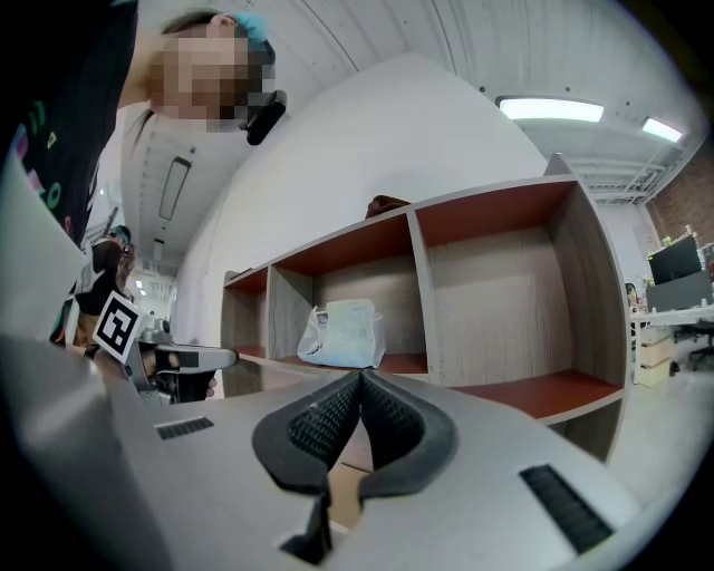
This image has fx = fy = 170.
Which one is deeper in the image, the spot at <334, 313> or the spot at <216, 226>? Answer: The spot at <216, 226>
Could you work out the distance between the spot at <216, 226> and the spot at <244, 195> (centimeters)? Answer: About 57.1 cm
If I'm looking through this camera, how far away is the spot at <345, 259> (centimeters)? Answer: About 35.7 cm
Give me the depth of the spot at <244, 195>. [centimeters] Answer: About 96.7 cm
